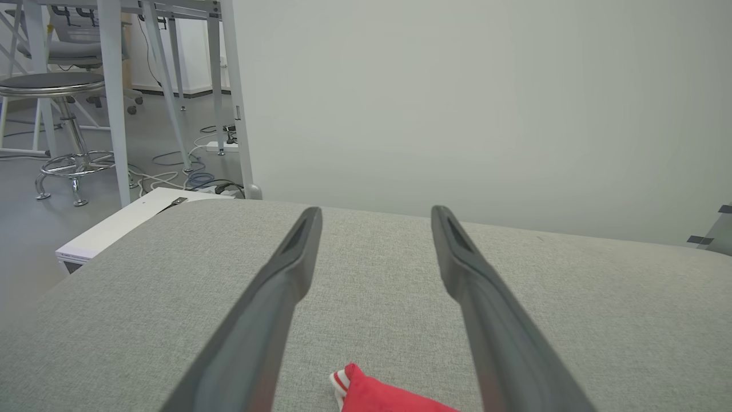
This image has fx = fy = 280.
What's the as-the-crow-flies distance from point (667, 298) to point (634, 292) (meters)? 0.045m
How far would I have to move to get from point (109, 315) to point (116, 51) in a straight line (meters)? 0.948m
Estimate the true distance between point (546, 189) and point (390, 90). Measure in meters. 0.427m
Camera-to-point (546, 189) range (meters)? 0.640m
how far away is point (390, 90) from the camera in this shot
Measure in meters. 0.591m
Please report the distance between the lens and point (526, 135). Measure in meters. 0.589m
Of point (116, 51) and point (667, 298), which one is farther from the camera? point (116, 51)
